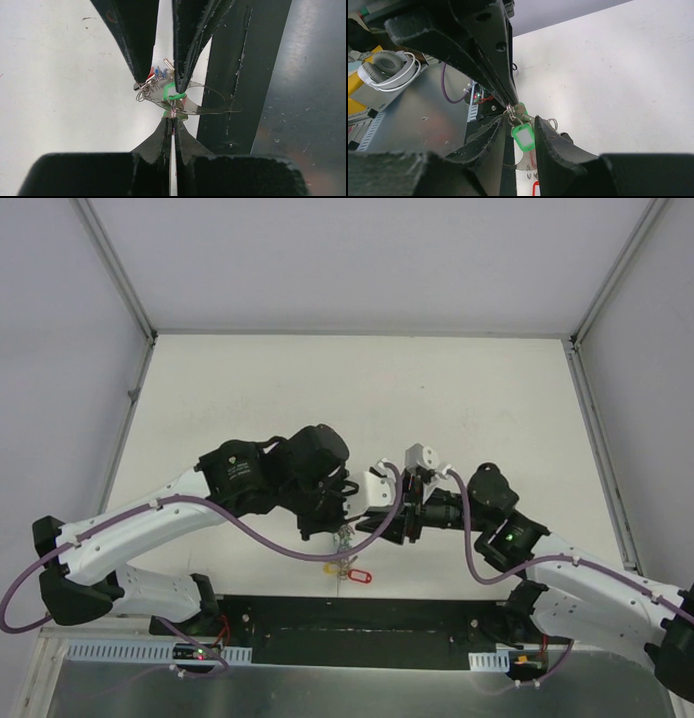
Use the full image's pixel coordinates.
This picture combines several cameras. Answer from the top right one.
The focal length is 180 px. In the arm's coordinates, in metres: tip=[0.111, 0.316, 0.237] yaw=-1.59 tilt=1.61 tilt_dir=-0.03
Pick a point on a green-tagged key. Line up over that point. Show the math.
Green-tagged key: at (523, 137)
Where the gripper would land: (519, 120)
Gap right in the picture ≈ -0.006 m (as if seen from straight overhead; perspective puts the point's pixel right of the landing spot)
Gap up in the picture ≈ 0.002 m
Picture right, in the arm's axes = (cos(yaw), sin(yaw)) = (cos(-1.59), sin(-1.59)) = (-0.019, -1.000)
Picture up, in the arm's axes = (-sin(yaw), cos(yaw)) = (1.000, -0.019)
Move = gap right × picture right + gap up × picture up = -0.006 × (-0.019, -1.000) + 0.002 × (1.000, -0.019) = (0.002, 0.006) m
Goal = tip + move = (0.111, 0.316) + (0.002, 0.006) = (0.113, 0.322) m
Length of the move = √(0.002² + 0.006²) = 0.006 m
Lined up before the move (within 0.02 m)? 0.006 < 0.02, so yes
